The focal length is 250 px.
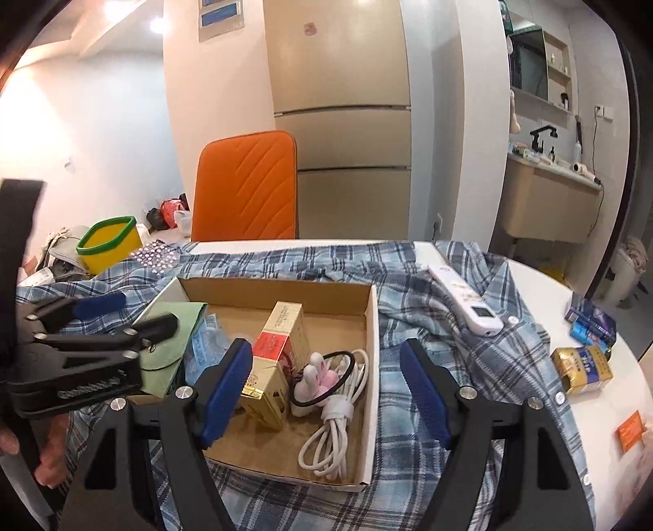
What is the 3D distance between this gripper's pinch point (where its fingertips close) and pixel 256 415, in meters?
0.080

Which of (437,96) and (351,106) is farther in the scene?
(437,96)

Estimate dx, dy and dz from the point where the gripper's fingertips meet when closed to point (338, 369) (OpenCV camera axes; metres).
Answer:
(0.009, 0.041, 0.067)

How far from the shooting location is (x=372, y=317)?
0.206 m

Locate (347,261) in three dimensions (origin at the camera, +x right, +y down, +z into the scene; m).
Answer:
(0.029, -0.019, 0.339)

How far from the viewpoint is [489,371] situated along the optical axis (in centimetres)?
16.4

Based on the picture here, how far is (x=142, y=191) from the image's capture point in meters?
2.288

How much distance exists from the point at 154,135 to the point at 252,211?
9.729 ft

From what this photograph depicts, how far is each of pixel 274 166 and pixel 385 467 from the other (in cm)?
55.6

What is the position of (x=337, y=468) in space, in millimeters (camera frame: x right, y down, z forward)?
(7, 112, 114)

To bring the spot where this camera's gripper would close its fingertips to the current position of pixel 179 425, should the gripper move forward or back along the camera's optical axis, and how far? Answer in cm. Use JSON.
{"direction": "back", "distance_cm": 7.6}

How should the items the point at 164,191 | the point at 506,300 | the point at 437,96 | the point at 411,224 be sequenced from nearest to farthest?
1. the point at 506,300
2. the point at 437,96
3. the point at 411,224
4. the point at 164,191

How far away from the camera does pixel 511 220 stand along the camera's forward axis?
1.013 m

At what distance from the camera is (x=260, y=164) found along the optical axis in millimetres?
527

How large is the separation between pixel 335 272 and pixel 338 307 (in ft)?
0.229

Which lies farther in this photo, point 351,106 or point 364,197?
point 364,197

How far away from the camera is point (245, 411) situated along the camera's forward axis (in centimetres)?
17.5

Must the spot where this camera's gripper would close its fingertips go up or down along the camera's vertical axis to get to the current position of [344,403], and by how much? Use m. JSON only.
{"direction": "down", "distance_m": 0.053}

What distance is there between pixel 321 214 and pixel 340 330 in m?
0.854

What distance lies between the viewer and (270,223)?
1.842 ft

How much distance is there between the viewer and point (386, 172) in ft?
2.970

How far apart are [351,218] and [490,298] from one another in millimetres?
835

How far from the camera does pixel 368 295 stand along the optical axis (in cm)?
24.9

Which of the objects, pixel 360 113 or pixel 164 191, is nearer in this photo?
pixel 360 113

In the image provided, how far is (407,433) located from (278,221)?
49.0 centimetres

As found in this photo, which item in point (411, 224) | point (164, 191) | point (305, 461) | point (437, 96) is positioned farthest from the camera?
point (164, 191)

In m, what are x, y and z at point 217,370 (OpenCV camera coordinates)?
(-0.041, 0.036, 0.084)
